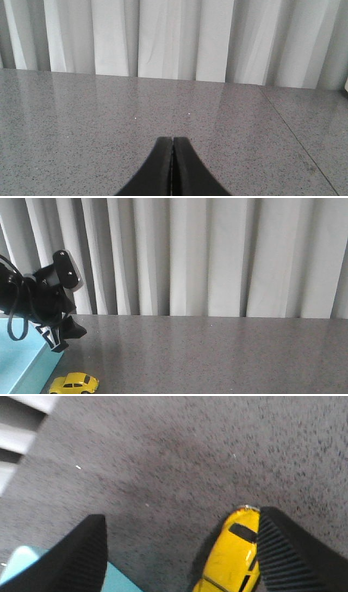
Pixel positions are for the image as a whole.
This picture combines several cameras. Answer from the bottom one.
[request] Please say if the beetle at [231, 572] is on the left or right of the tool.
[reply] Right
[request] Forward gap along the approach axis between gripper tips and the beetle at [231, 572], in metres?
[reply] ~0.129 m
